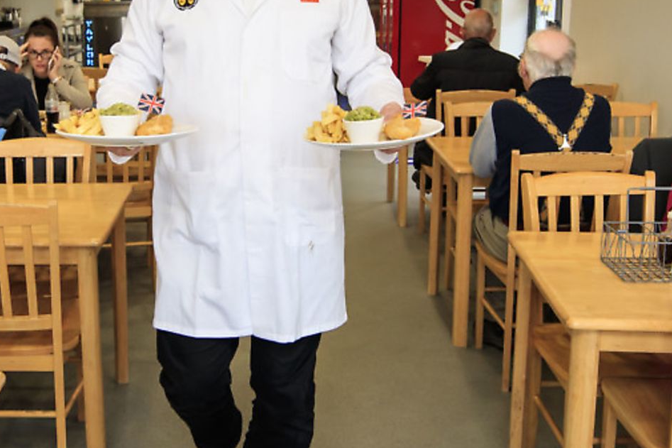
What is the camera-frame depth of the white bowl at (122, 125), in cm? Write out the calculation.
Edge pixels: (101, 123), (141, 121)
Physical size parallel to the image plane ≈ 8.7 cm
Apparent size = √((141 − 101)² + (123 − 121)²) = 40 px
Focal length ≈ 950 px
Distance from the camera = focal length × physical size / apparent size = 950 × 8.7 / 40 = 206.6 cm
